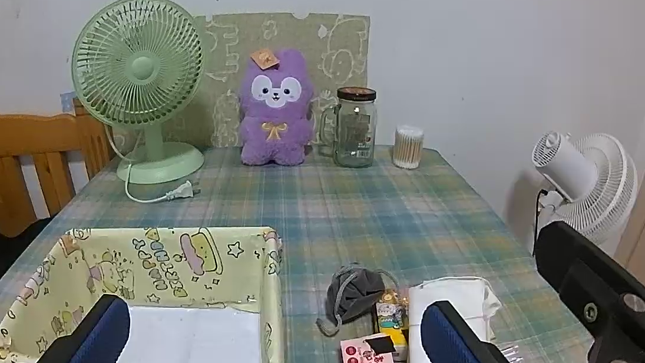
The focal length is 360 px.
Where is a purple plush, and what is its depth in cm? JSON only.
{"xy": [277, 131], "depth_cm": 64.9}
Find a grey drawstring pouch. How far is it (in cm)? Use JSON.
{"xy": [356, 287], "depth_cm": 32.0}
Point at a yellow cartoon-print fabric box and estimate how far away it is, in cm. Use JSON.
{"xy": [208, 269], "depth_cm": 31.4}
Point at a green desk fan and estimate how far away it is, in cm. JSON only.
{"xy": [139, 50], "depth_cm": 48.6}
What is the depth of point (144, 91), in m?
0.517
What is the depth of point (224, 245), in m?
0.307
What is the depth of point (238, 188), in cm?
59.6
